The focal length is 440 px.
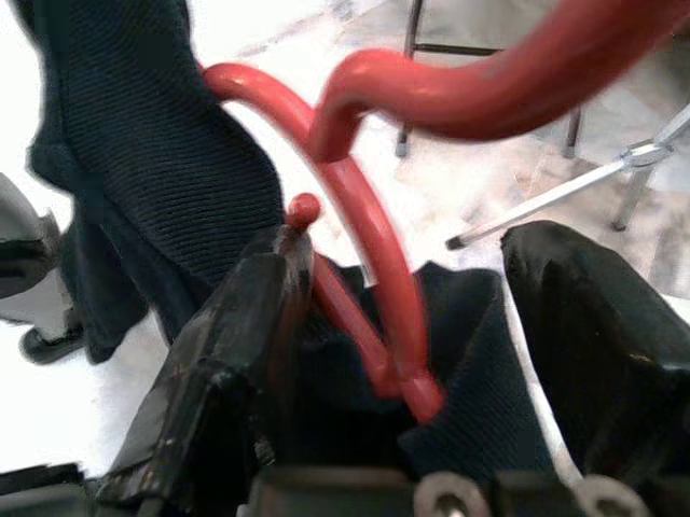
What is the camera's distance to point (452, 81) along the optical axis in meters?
0.061

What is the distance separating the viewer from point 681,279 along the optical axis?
1068 mm

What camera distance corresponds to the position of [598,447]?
2.49 inches

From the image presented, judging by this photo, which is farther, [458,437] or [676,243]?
[676,243]

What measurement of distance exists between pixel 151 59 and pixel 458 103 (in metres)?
0.075

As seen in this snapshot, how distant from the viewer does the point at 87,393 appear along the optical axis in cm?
67.6

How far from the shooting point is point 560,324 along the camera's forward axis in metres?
0.072

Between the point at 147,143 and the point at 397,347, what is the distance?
7.4 cm

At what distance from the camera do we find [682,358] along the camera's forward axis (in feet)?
0.184

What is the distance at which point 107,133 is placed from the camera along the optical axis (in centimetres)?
10.4

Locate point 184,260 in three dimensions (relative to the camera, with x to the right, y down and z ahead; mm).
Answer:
(-39, 2, 104)

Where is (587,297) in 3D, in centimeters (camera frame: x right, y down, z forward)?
(3.7, 0.7, 6.6)

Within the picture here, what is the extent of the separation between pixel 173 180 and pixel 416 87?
0.213ft

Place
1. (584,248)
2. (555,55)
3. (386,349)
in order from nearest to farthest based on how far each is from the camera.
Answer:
(555,55) < (584,248) < (386,349)

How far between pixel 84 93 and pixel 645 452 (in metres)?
0.129

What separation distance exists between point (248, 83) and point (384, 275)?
4.9 centimetres

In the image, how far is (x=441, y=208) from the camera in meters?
0.965

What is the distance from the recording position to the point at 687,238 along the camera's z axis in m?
1.131

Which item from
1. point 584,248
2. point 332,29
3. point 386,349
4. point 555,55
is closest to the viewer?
point 555,55

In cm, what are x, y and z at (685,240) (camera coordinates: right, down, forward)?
(88.0, -2.8, 112.5)

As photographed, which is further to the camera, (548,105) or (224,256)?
(224,256)

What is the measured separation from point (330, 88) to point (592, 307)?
5.4 centimetres
